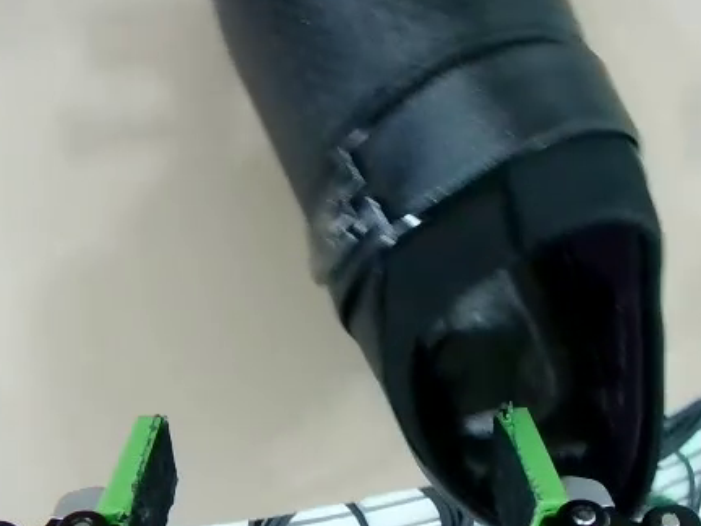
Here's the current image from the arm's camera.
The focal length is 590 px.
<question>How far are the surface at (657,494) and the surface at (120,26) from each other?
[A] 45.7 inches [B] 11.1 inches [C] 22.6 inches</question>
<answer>[C]</answer>
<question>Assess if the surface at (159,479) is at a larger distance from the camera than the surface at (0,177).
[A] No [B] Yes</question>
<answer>[A]</answer>
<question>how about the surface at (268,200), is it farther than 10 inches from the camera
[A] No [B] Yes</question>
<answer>[A]</answer>
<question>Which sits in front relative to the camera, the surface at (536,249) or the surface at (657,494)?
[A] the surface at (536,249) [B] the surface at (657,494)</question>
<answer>[A]</answer>
